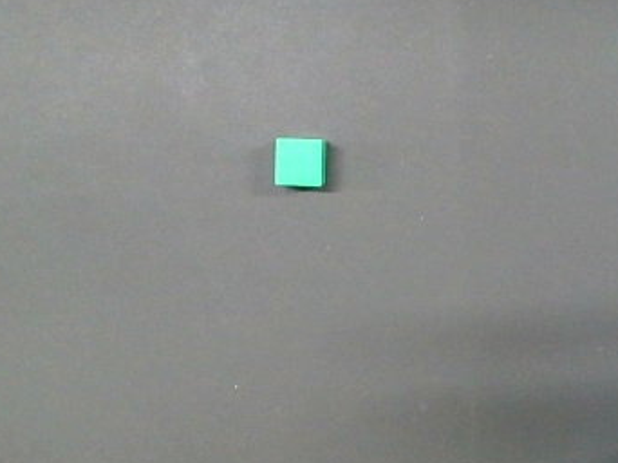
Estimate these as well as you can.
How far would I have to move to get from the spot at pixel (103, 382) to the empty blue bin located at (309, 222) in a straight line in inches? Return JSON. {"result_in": null}
